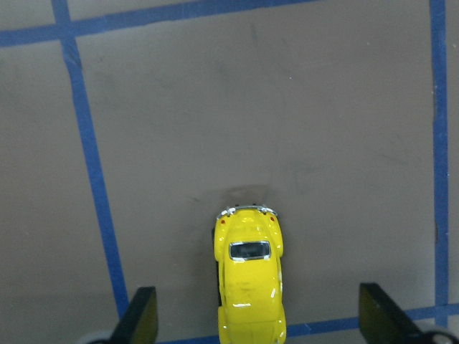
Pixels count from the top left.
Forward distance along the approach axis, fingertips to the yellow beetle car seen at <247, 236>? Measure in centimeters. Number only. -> 4.9
